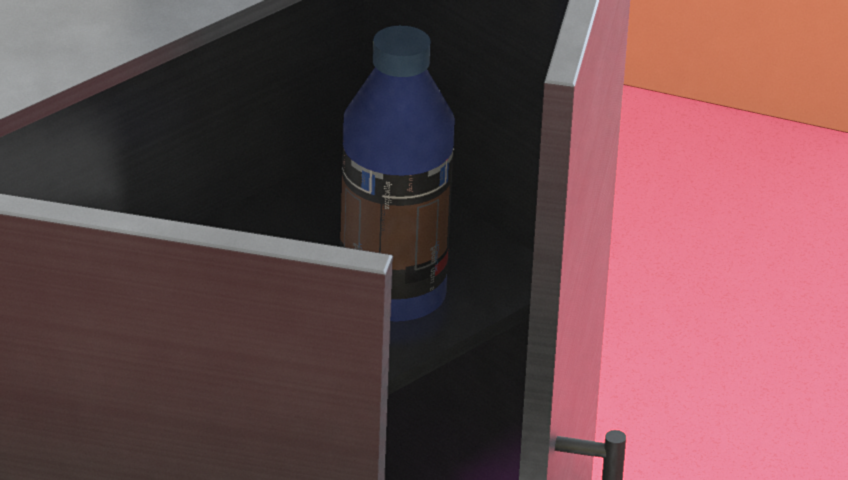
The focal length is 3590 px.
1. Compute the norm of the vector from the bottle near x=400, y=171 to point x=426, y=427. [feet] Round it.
1
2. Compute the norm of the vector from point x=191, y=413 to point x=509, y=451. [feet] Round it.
2
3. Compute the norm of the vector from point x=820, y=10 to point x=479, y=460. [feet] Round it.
5
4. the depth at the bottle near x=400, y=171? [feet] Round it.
6
